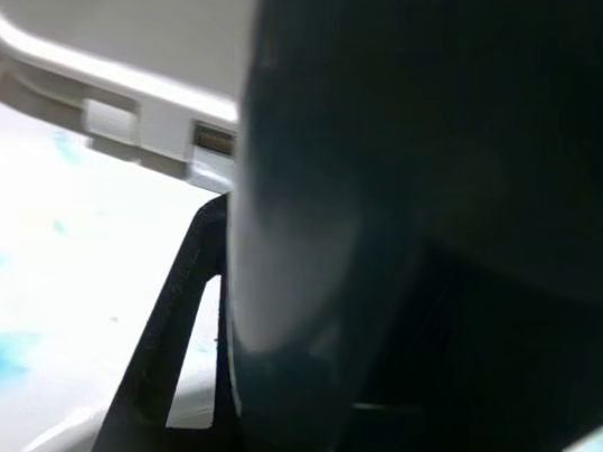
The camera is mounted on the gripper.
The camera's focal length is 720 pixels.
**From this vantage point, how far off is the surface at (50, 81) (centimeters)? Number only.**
24.9

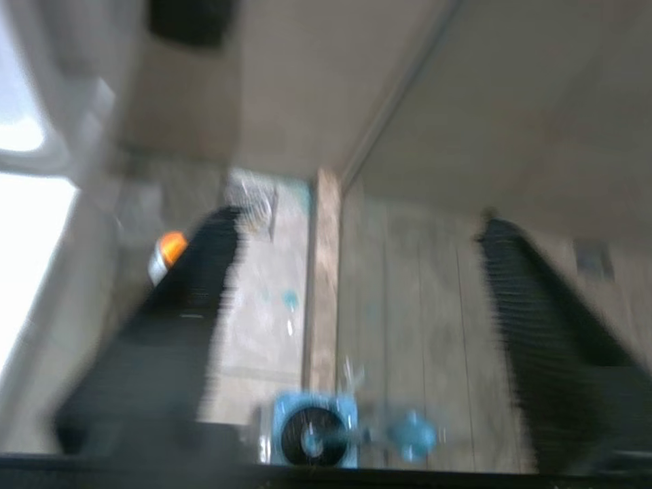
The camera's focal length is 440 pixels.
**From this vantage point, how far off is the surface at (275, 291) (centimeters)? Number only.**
72.8

